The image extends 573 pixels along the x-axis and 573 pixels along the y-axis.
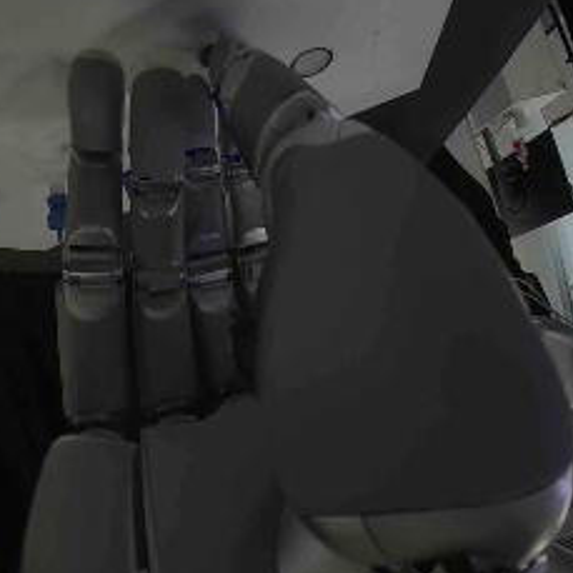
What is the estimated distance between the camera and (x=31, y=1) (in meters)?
0.069

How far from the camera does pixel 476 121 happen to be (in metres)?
1.295

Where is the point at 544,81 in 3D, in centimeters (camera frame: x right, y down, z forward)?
(113.0, -65.5, 105.0)

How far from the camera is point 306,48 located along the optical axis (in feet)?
0.433

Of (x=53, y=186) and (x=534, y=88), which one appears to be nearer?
(x=53, y=186)

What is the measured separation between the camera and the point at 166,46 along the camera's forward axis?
10.6cm

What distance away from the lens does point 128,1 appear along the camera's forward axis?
8.4 centimetres

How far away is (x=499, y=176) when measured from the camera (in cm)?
134.9

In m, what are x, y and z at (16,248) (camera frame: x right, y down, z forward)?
(-0.278, -0.014, 0.283)

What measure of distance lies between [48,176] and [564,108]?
105.74 inches

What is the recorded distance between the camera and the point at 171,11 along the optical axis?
0.093 m

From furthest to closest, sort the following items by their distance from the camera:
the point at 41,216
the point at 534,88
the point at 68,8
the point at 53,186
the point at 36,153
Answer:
the point at 534,88
the point at 41,216
the point at 53,186
the point at 36,153
the point at 68,8

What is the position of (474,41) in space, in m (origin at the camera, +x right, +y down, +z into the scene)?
(0.129, -0.128, 0.175)

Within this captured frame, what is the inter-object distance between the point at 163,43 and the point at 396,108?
213mm

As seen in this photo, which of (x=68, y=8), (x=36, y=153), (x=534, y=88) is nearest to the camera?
(x=68, y=8)

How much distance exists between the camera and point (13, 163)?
144mm

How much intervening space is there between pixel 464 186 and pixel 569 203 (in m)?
0.497

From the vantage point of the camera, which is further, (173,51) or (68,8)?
(173,51)

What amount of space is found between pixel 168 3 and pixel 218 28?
2.2cm

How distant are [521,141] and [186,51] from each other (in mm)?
1599

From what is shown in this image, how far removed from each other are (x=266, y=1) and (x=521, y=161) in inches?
63.66

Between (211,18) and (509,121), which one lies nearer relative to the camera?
(211,18)

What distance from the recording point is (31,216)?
0.709ft
